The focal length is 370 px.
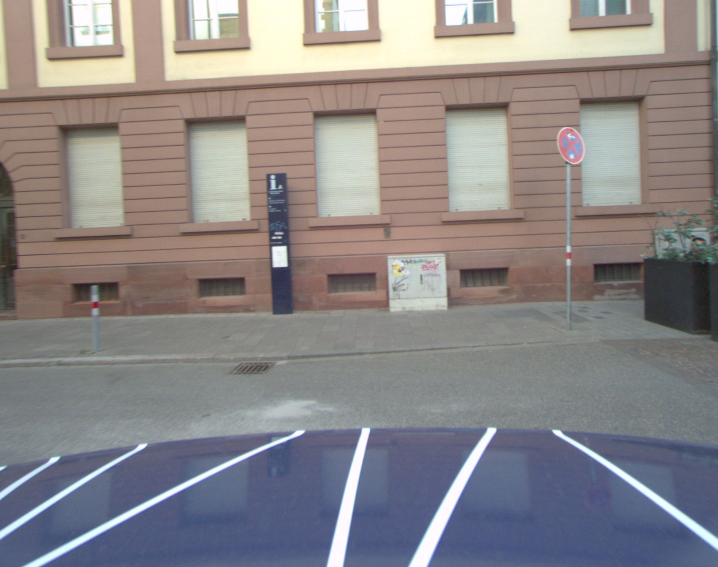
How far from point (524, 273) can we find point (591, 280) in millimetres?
1317

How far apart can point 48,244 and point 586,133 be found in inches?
449

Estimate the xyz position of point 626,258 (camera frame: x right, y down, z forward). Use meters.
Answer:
(5.33, -0.50, 7.28)

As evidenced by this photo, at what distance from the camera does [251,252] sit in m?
7.70

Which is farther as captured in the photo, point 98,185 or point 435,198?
point 98,185

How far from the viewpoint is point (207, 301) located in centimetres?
799

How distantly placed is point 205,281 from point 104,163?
11.1ft

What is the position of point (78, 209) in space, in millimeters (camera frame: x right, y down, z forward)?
(-6009, -1598, 7981)

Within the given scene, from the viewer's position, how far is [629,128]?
7.19 meters

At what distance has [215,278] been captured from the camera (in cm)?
771

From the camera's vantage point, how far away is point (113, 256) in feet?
25.8

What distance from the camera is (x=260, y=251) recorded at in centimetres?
767

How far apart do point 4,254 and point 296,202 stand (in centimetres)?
698

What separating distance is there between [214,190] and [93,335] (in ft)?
11.6

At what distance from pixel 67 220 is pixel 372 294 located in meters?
6.75

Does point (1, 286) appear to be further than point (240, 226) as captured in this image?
Yes

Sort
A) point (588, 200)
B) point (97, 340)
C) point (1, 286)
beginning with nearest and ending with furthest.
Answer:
point (97, 340)
point (588, 200)
point (1, 286)

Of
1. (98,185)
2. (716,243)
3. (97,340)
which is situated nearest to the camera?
(716,243)

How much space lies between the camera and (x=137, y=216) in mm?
7696

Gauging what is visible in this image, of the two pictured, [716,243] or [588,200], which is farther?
[588,200]

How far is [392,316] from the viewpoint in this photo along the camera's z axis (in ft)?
24.1

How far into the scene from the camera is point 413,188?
735cm

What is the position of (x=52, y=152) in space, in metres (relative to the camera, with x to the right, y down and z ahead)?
(-6.39, -2.75, 7.64)
